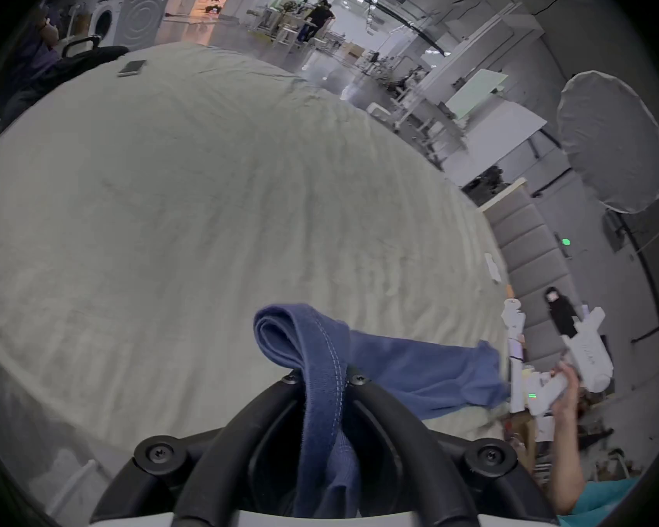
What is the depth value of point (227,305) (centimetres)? 22.0
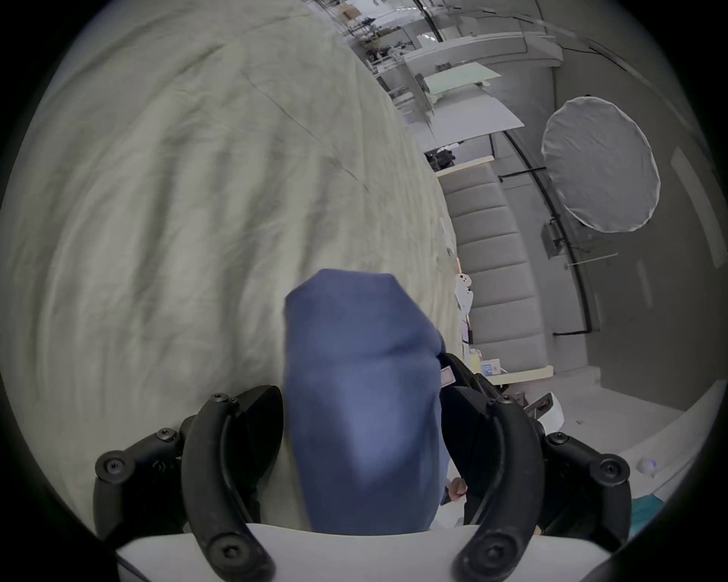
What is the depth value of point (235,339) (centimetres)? 7.7
